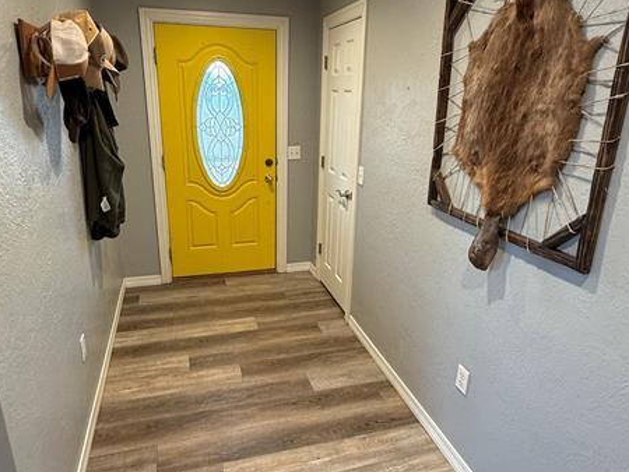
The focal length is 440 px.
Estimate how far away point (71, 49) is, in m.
1.464
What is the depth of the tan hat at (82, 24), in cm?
166.6
